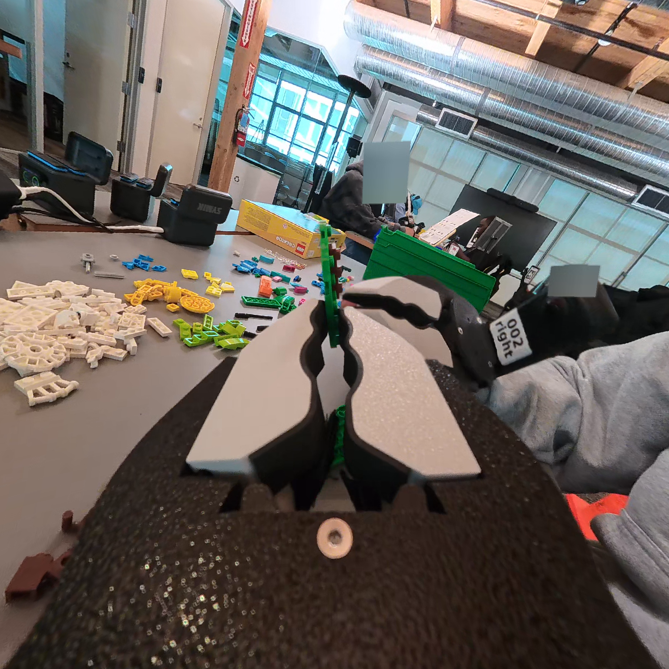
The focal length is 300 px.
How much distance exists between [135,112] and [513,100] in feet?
16.200

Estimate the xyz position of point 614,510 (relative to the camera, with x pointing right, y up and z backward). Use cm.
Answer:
(72.3, -45.3, -78.2)

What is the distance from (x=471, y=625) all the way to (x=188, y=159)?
224.11 inches

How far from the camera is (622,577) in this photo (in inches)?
9.06

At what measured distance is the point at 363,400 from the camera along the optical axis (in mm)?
80

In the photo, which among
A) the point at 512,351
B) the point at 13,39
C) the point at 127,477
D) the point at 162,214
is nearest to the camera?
the point at 127,477

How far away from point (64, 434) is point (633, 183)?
7042 mm

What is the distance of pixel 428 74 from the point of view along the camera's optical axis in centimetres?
433.7

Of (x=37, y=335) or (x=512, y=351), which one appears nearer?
(x=37, y=335)

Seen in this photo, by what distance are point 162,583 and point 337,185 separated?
234.2 centimetres

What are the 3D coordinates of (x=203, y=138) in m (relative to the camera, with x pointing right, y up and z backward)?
(-2.020, 3.037, -4.556)

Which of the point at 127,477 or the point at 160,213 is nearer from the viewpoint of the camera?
the point at 127,477

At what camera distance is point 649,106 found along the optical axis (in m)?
3.294

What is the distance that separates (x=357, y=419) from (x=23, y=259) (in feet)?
1.125

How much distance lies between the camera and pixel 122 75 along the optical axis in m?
3.346

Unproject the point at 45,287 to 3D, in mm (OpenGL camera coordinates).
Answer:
(-219, 36, -224)

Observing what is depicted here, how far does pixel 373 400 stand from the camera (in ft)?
0.264

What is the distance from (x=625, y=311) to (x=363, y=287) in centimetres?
234.7

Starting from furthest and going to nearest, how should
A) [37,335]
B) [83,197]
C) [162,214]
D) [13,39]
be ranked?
[13,39] → [162,214] → [83,197] → [37,335]

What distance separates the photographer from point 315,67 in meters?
4.586

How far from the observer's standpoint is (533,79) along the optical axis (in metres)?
3.581

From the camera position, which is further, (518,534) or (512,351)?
(512,351)

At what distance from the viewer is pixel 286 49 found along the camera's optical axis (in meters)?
4.600
